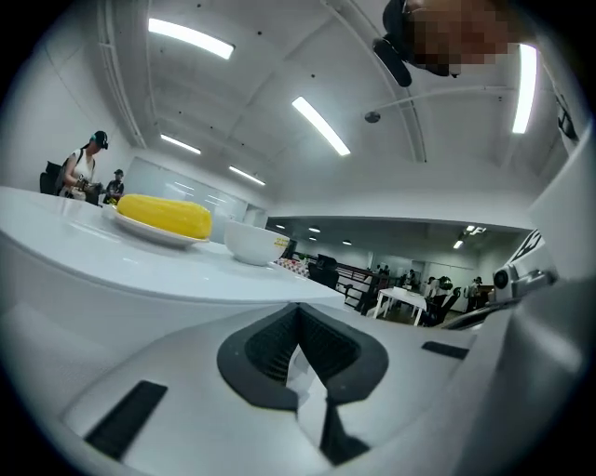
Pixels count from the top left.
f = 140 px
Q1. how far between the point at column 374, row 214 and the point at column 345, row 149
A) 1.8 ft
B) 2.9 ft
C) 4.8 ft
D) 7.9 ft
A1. C) 4.8 ft

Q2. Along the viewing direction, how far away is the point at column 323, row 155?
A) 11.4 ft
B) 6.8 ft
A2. A) 11.4 ft

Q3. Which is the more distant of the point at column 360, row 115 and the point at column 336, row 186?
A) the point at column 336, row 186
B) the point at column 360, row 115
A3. A) the point at column 336, row 186

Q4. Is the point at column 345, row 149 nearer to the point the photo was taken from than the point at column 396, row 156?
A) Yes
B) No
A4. A) Yes

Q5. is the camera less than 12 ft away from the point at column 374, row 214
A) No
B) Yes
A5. B) Yes

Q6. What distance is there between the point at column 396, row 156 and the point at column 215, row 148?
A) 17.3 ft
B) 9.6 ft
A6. A) 17.3 ft

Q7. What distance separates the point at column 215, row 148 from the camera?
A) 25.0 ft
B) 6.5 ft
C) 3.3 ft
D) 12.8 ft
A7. D) 12.8 ft

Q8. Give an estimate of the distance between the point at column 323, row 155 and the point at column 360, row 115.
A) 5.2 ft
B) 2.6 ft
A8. A) 5.2 ft

